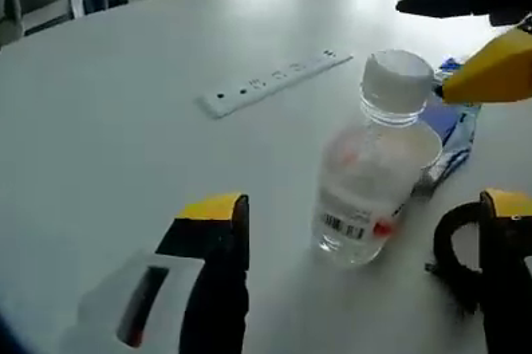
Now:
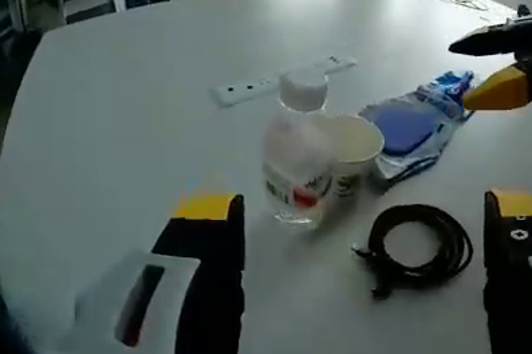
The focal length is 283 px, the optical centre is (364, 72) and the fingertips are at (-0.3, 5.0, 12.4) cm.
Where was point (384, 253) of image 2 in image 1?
[454, 260]
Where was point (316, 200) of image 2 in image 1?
[393, 224]
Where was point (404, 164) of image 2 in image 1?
[444, 161]
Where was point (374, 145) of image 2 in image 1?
[437, 146]
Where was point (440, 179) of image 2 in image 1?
[479, 171]
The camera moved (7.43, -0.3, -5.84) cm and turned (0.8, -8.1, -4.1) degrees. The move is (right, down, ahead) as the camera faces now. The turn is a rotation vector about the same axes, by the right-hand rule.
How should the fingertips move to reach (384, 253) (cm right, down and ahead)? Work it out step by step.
Match in image 1: (454, 260)
Lens distortion: too large to triangulate
Estimated depth ~ 23.1 cm
Right of the camera ~ 2.0 cm
Down from the camera ~ 17.3 cm
From the fingertips = (right, down, depth) - fingertips = (2.0, 17.3, 23.1) - (-0.3, 5.0, 12.4) = (2.3, 12.3, 10.7) cm
Would the fingertips close on that exact spot? no
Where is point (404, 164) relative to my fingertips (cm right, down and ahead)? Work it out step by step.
Match in image 1: (444, 161)
Lens distortion: small
Without the rotation = (444, 161) rotated by (-0.8, 8.1, 4.1) degrees = (483, 177)
Parallax in x = 483 - 404 = 79 px
Pixels from centre = 483 - 364 = 119 px
Depth = (focal length * move right - pixels from centre * move ahead) / parallax = (283 * 7.43 - 119 * (-5.84)) / 79 = (2102.69 - (-694.96)) / 79 = 2797.65 / 79 = 35.4 cm
Right of the camera ~ 5.2 cm
Down from the camera ~ 12.0 cm
From the fingertips = (right, down, depth) - fingertips = (5.2, 12.0, 35.4) - (-0.3, 5.0, 12.4) = (5.5, 7.0, 23.0) cm
Would the fingertips close on that exact spot? no
